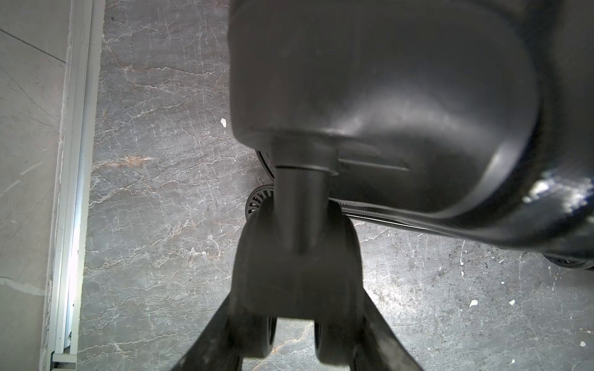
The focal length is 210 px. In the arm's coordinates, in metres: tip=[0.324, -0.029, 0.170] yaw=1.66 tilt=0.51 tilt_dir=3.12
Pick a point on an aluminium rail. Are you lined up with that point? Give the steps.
Aluminium rail: pixel (68, 192)
Where the gripper would land: (288, 228)
Gap right in the image ≈ -0.276 m
Gap up in the image ≈ 0.044 m
Image right, in the arm's axes = (cos(yaw), sin(yaw)) = (cos(1.66), sin(1.66)) = (-0.089, 0.996)
Image up, in the arm's axes = (-sin(yaw), cos(yaw)) = (-0.996, -0.089)
Move = gap right × image right + gap up × image up = -0.276 × (-0.089, 0.996) + 0.044 × (-0.996, -0.089) = (-0.019, -0.279) m
Goal = tip + move = (0.324, -0.029) + (-0.019, -0.279) = (0.305, -0.308) m
Distance to move = √((-0.019)² + (-0.279)²) = 0.280 m
Lined up (within 0.02 m)? 0.280 ≥ 0.02, so no
